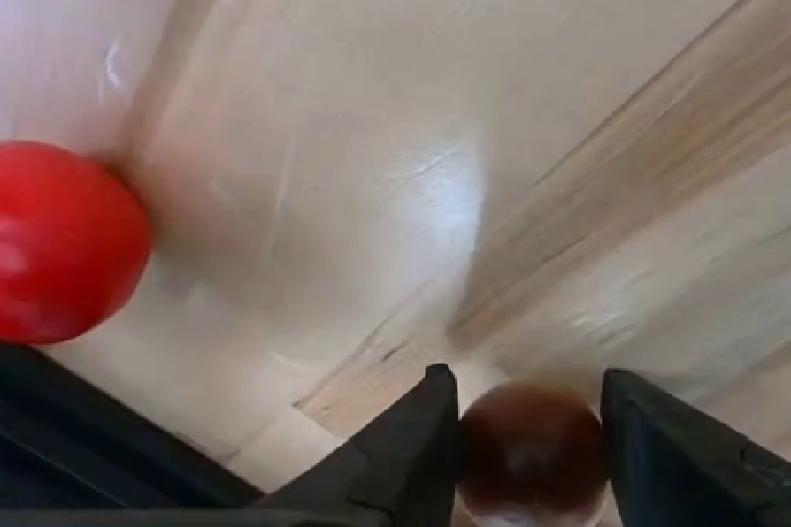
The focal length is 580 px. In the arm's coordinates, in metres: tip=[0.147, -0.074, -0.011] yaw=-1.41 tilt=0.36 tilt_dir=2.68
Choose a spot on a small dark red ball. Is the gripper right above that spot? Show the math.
Small dark red ball: at (529, 465)
Going straight down, the gripper lands at: (532, 391)
Gap right in the picture ~ 0.001 m
Gap up in the picture ~ 0.002 m
Picture right, in the arm's axes = (cos(yaw), sin(yaw)) = (cos(-1.41), sin(-1.41)) = (0.160, -0.987)
Picture up, in the arm's axes = (-sin(yaw), cos(yaw)) = (0.987, 0.160)
Move = gap right * picture right + gap up * picture up = 0.001 * (0.160, -0.987) + 0.002 * (0.987, 0.160) = (0.002, -0.001) m
Goal = tip + move = (0.147, -0.074) + (0.002, -0.001) = (0.149, -0.075) m
Length of the move = sqrt(0.002**2 + (-0.001)**2) = 0.002 m
Lined up (within 0.02 m)? 0.002 < 0.02, so yes
